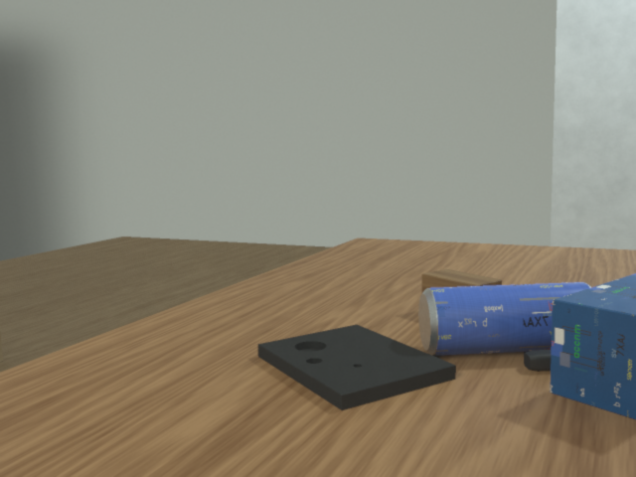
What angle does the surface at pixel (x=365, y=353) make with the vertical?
about 90°

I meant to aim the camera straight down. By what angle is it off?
about 81°

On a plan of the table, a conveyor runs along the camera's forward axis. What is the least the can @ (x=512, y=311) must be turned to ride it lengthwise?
about 88°

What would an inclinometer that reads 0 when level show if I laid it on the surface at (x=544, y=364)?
about 89°

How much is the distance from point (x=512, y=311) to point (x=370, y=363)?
about 12 cm

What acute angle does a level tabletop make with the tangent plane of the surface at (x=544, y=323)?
about 84°

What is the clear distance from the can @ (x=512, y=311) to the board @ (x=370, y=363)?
about 1 cm

